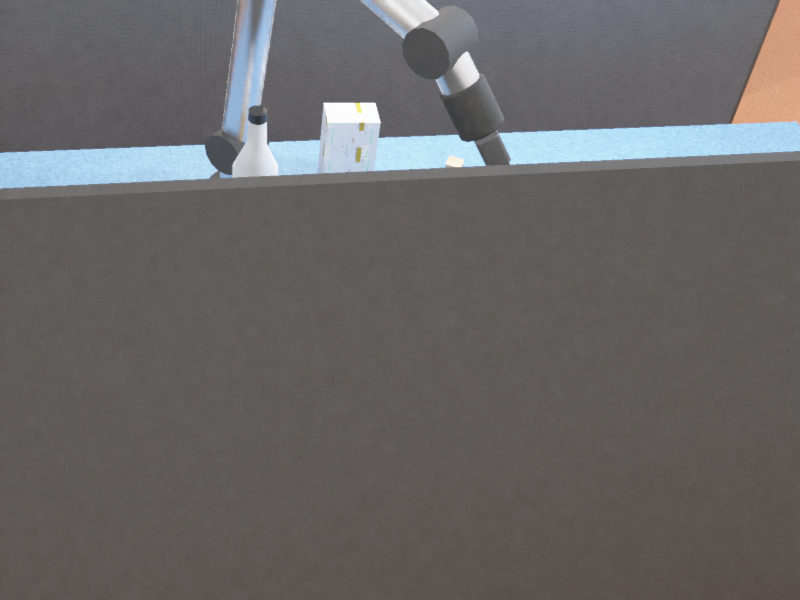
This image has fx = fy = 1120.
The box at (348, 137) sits 2.07 m from the camera.
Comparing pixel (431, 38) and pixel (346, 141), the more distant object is pixel (346, 141).
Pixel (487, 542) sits 1.98 m from the camera.
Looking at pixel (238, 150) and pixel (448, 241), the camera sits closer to pixel (448, 241).
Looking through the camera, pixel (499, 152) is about 1.66 m away.
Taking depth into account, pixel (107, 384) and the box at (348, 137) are 0.78 m apart.
